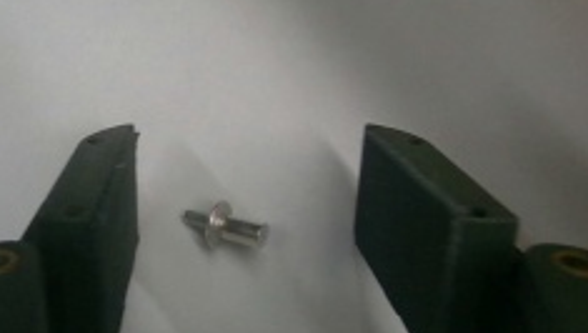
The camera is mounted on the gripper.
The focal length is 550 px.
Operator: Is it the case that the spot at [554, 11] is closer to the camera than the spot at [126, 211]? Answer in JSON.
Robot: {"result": false}
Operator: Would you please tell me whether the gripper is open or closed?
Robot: The gripper is open.
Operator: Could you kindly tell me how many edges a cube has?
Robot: Twelve edges
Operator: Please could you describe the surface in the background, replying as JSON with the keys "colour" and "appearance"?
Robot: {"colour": "white or light grey", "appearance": "plain with soft shadows"}
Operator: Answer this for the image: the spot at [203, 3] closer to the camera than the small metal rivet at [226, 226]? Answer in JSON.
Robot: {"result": false}
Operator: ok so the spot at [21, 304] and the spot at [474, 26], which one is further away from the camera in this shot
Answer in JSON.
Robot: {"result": "spot at [474, 26]"}
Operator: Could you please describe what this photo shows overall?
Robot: The photo looks past two dark jaws, one on each side, towards a pale, plain background. Between them is a small, shiny metal piece with a round collar, a thin pin at one end and a thicker cylinder at the other. Soft shadows fall across the background, and the image is slightly blurry.
